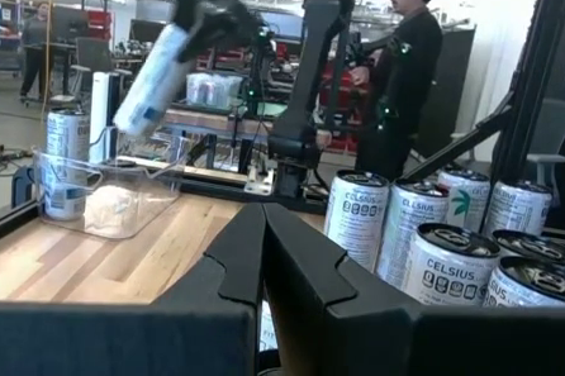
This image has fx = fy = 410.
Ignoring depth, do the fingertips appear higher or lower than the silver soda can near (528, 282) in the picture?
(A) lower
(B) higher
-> B
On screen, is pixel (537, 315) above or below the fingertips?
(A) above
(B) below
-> B
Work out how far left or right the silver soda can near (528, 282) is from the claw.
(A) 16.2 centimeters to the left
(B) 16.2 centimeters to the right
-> B
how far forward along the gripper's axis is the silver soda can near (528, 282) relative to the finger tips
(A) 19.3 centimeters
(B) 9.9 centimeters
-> B
